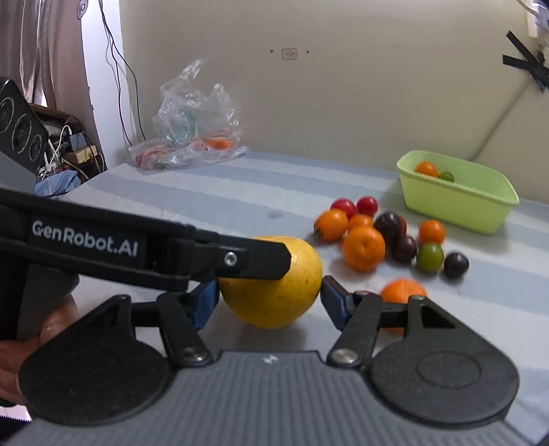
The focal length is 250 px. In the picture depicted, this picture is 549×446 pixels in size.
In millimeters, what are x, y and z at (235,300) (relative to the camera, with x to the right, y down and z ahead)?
(-16, 41, 126)

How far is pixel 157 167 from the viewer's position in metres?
0.516

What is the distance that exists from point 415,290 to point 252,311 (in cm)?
11.5

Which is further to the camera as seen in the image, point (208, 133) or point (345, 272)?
point (208, 133)

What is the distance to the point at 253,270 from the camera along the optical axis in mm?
112

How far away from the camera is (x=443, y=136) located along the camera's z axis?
0.376m

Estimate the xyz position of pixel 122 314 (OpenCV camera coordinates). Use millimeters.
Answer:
(-48, 32, 71)

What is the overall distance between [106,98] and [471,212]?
955 millimetres

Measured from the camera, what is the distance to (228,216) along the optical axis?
321mm

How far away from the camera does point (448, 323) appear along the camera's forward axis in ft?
0.204

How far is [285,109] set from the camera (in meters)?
0.512

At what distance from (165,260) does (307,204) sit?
0.273m

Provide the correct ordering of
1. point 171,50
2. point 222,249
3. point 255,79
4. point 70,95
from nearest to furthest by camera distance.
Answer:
point 222,249 < point 255,79 < point 171,50 < point 70,95

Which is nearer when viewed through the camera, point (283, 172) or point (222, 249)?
point (222, 249)

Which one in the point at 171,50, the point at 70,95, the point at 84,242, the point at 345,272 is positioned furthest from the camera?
the point at 70,95

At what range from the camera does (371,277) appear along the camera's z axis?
20.8 centimetres

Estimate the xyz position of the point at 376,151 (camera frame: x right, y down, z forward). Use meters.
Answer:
(0.218, -0.135, 0.463)

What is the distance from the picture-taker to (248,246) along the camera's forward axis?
0.359 feet

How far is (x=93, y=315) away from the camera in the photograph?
0.066 m

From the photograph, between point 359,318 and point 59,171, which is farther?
point 59,171

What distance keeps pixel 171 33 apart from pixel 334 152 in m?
0.549

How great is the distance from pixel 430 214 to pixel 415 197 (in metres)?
0.031

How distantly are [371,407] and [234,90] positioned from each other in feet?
2.020
